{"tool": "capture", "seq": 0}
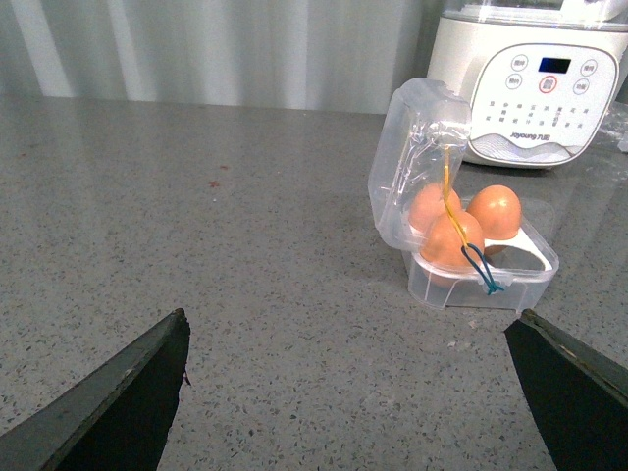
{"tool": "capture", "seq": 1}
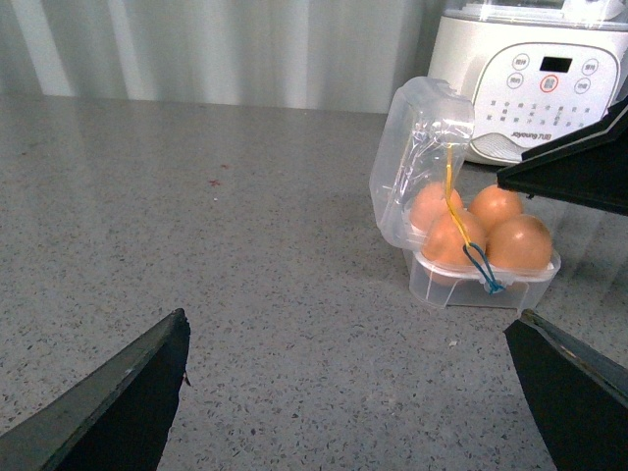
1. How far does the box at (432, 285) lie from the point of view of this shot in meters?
0.264
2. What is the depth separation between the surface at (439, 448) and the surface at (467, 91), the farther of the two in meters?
0.274
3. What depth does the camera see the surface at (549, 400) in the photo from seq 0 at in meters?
0.086
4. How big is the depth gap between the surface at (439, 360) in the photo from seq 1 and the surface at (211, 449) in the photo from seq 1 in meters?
0.051
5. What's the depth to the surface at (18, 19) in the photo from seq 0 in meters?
0.665
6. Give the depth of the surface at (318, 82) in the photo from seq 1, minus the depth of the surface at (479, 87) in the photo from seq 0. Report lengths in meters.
0.257
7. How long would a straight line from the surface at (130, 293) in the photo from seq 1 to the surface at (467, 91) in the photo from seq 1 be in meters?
0.420
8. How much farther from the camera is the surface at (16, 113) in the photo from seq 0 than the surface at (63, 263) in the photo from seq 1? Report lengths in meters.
0.356
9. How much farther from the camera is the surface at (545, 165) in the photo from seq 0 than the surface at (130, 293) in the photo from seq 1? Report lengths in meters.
0.214
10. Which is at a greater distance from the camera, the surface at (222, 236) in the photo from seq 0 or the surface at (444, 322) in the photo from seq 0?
surface at (222, 236) in the photo from seq 0
